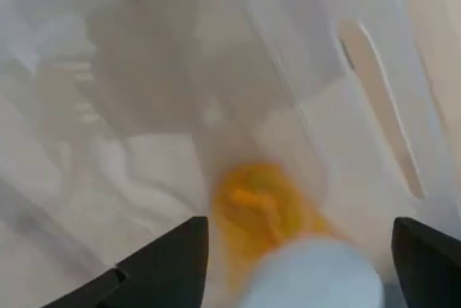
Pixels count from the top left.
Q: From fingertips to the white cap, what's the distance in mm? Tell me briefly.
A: Approximately 21 millimetres.
